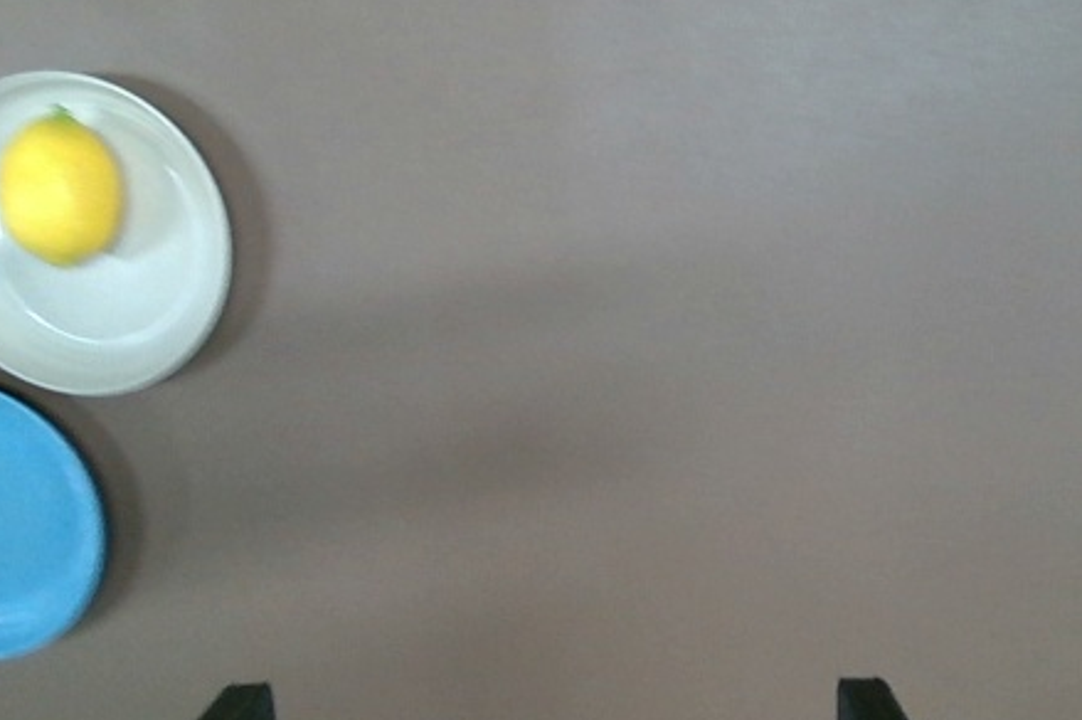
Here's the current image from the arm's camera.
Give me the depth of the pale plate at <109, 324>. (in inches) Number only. 23.6
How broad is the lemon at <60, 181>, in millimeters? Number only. 70
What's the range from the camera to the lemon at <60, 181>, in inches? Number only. 21.0
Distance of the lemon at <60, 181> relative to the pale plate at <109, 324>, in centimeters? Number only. 10.3
